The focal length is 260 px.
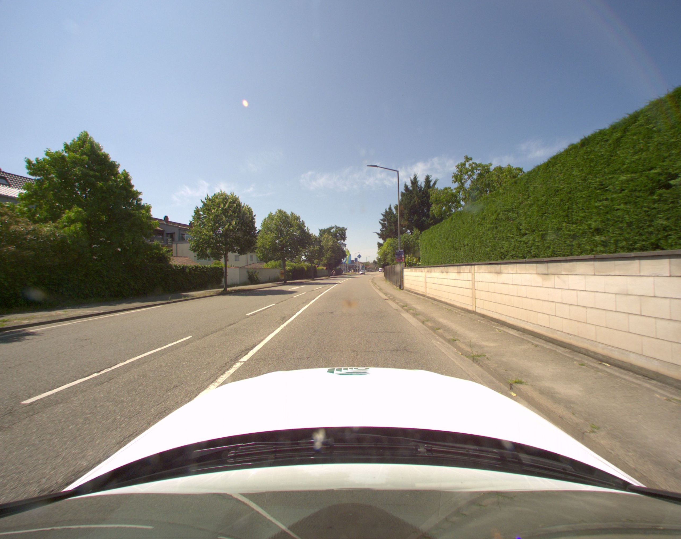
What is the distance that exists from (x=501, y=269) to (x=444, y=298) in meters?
4.07

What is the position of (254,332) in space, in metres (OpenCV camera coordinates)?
(-2.11, 1.54, 6.44)

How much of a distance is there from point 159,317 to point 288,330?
5.35 meters

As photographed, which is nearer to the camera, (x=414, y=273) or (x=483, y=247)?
(x=483, y=247)

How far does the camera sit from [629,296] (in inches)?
132

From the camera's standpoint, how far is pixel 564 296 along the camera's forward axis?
439 centimetres

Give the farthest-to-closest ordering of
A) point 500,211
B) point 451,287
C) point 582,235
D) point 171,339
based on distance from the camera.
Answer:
point 451,287 → point 500,211 → point 171,339 → point 582,235

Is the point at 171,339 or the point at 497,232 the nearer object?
the point at 171,339

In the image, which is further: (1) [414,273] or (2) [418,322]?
(1) [414,273]

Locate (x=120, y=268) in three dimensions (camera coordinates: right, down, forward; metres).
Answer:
(-12.88, -0.09, 15.43)

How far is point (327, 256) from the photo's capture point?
53166 millimetres

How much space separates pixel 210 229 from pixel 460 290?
61.8 feet

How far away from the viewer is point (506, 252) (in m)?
7.22

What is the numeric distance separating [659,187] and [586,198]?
3.33 feet

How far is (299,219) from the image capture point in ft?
103

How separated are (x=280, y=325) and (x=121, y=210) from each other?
48.4ft

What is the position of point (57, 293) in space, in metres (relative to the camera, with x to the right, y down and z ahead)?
(-13.41, 1.12, 12.51)

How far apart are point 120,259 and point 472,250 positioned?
18730mm

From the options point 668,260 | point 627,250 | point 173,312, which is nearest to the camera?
point 668,260

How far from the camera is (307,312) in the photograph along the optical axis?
938 centimetres

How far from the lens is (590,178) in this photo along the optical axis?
4565mm

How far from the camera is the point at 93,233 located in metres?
14.9

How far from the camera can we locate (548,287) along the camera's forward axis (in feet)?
15.6
